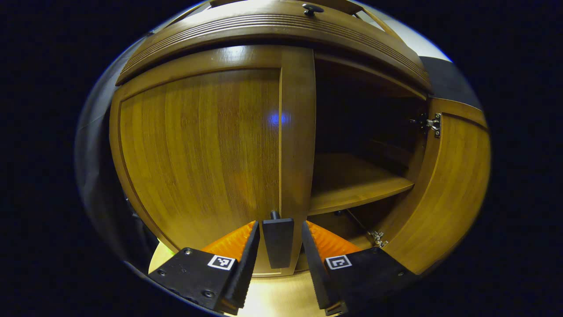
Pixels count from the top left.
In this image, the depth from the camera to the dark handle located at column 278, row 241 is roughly 12.7 cm.
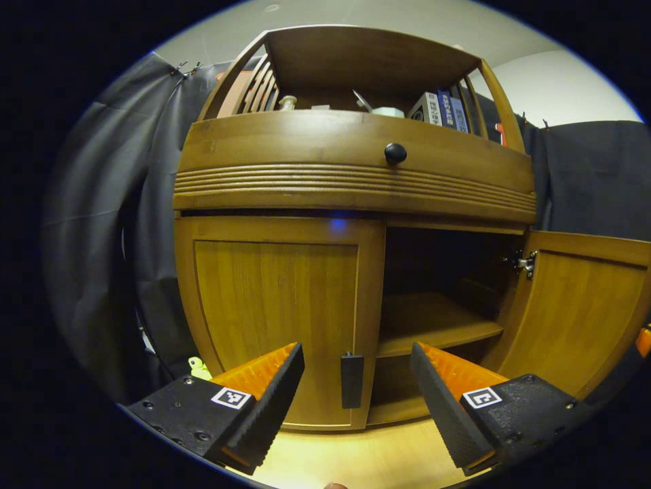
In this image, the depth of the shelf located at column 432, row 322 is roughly 33.8 cm.
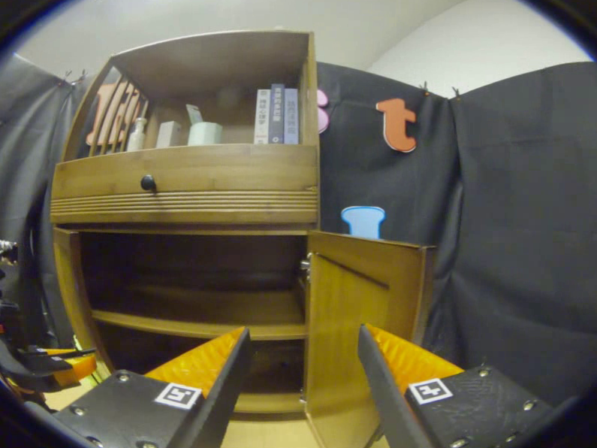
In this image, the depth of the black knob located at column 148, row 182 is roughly 31.4 cm.
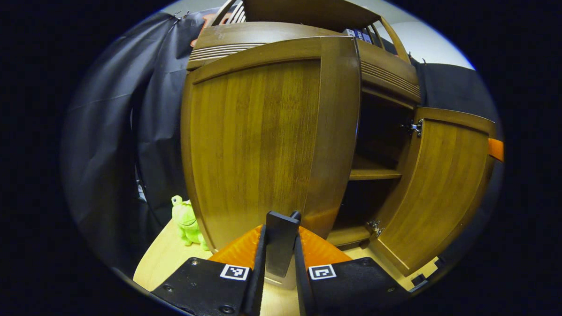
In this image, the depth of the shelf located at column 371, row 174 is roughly 29.3 cm.
